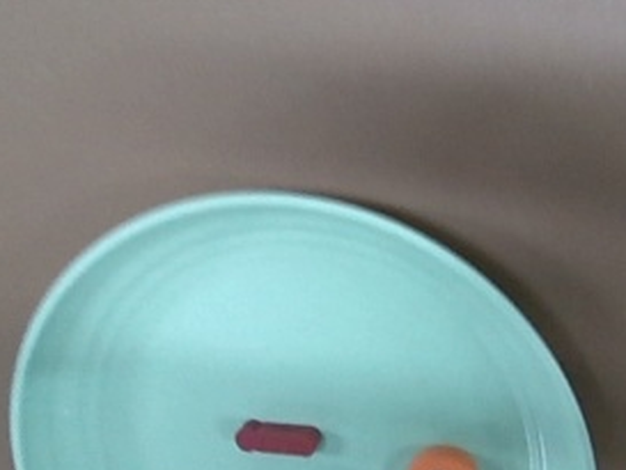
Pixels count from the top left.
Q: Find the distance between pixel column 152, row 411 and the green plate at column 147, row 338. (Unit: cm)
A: 2.9
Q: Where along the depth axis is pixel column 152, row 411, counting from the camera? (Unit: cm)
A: 31.2
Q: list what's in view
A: teal plate, dark red cylindrical piece, orange rounded object
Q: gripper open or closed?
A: can't tell, gripper isn't visible
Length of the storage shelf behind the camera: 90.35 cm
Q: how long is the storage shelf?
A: 90.35 cm
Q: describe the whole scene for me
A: A teal plate sits on a plain brownish-grey surface, cut off by the bottom of the frame. On it are a small dark red cylindrical piece and, to its right, an orange rounded object that's only partly in view. The image is a bit blurry, and there's a soft shadow on the surface around the plate's upper right.
